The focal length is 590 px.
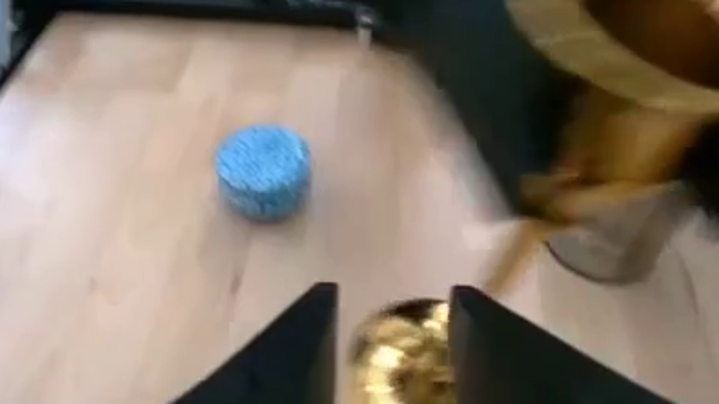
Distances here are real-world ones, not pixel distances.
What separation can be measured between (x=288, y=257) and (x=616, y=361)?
0.205m

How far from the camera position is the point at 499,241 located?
39.6 cm

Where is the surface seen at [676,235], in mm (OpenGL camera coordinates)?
(215, -23, -405)

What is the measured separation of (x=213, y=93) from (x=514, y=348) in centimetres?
44.4

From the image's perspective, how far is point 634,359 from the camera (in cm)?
34.2

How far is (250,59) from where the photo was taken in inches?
20.46

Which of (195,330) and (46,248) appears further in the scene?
(46,248)

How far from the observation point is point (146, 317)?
0.345 m

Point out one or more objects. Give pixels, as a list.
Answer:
- holder (412, 386)

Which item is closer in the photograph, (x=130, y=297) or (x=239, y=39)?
(x=130, y=297)

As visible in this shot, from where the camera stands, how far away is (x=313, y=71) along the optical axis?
509 mm

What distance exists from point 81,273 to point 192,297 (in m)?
0.074

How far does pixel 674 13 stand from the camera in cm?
7.6

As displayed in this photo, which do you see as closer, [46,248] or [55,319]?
[55,319]

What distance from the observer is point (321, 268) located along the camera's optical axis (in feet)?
1.229

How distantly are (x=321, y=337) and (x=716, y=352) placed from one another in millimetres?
348

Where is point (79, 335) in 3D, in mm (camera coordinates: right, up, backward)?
(-163, -78, -335)

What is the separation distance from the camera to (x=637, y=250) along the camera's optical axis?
35.1cm
